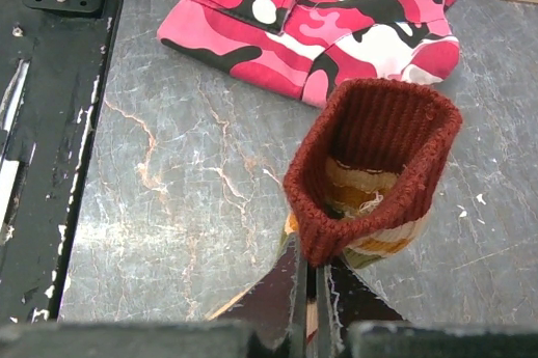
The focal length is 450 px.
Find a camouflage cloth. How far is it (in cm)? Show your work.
Location: (306, 15)
Opposite edges: (163, 23), (448, 23)
Span in the image = 448 - 163 = 285 px
Actual span ≈ 28.1 cm
Depth = focal length · actual span / span in the image = 450 · 28.1 / 285 = 44.4 cm
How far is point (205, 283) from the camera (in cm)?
35.5
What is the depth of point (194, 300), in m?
0.349
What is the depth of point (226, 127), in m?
0.410
